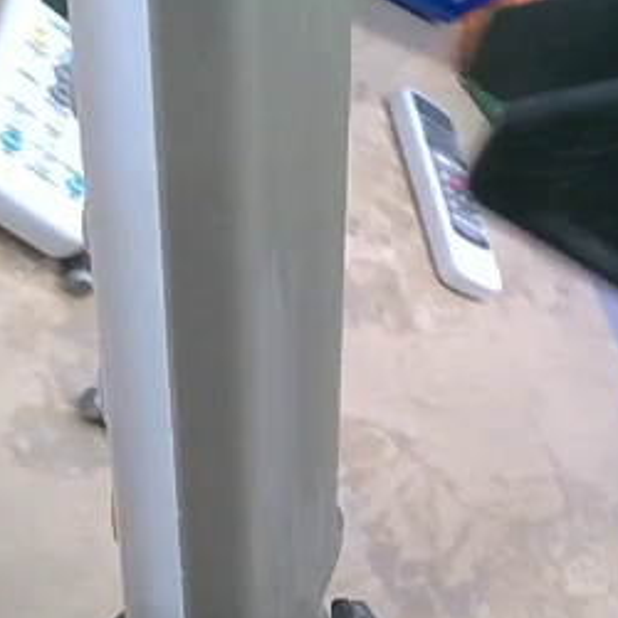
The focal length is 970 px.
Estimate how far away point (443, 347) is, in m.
0.527
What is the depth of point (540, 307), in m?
0.664
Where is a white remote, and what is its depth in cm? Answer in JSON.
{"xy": [431, 152], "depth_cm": 57.1}
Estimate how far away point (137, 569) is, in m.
0.090
